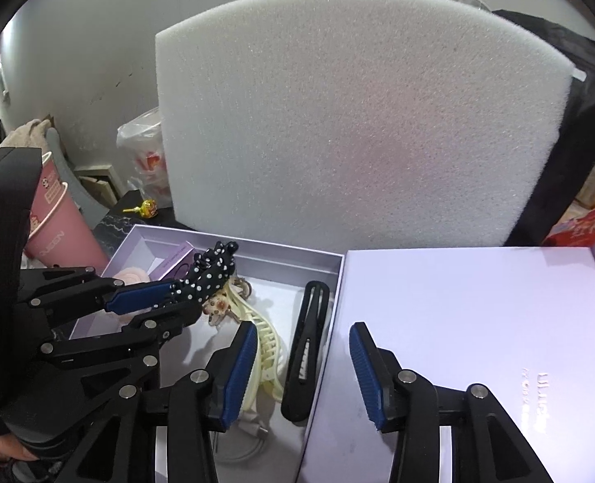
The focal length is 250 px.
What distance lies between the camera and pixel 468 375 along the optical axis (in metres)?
0.10

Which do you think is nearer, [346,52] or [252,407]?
[346,52]

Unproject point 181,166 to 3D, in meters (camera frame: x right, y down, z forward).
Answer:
(-0.125, -0.083, 0.246)

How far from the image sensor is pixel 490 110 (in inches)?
3.69

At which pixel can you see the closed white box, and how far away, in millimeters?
(472, 329), 110 millimeters

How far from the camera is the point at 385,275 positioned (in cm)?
15.8

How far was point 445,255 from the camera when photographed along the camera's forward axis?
150 millimetres

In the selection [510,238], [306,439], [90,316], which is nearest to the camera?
[306,439]

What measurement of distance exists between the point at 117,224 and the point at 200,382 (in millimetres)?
369

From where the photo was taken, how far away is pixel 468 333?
0.362 ft

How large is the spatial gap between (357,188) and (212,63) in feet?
0.50

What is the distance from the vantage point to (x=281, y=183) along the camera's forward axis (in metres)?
0.20

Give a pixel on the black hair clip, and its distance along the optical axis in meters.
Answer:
(306, 350), 0.174 meters

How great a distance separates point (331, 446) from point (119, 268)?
0.24m

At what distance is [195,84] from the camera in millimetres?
176

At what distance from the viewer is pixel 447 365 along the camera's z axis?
0.10m

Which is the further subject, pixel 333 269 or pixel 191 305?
pixel 333 269

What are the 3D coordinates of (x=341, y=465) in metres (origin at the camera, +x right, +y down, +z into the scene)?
(0.022, 0.111, 0.087)

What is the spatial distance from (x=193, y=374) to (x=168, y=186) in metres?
0.30
